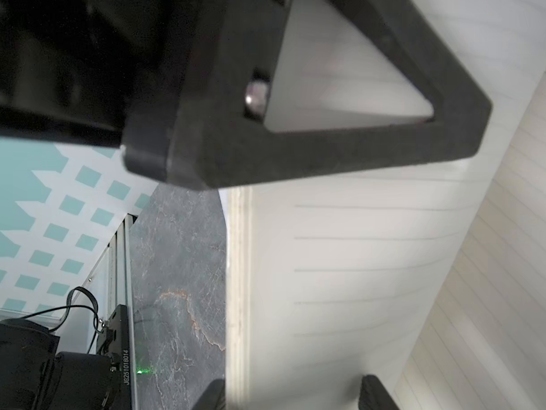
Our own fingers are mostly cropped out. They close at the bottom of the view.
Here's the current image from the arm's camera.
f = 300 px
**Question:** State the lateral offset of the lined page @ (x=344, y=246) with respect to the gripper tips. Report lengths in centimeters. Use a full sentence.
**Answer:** Compared with the fingertips, the lined page @ (x=344, y=246) sits off to the side by 1.4 cm right.

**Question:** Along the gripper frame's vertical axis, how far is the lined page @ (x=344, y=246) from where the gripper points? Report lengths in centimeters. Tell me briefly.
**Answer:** The gripper should go 4.5 cm up.

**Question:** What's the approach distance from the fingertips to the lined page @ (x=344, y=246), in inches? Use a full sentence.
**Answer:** The gripper's remaining advance to be level with the lined page @ (x=344, y=246) is 0.5 in.

